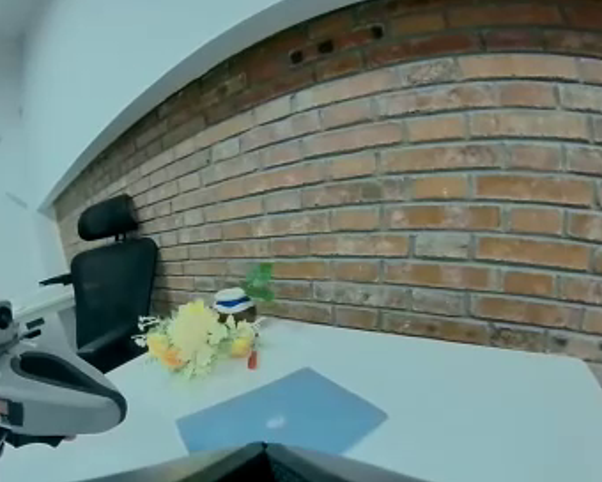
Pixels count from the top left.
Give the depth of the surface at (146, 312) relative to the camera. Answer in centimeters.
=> 93.2 centimeters
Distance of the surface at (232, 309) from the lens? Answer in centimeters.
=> 53.3 centimeters
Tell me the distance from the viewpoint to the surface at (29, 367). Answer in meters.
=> 0.127 meters
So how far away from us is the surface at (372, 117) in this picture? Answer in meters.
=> 0.582 meters
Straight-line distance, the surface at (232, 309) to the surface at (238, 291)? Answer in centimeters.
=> 4.9 centimeters
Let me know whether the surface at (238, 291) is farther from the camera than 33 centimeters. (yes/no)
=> Yes
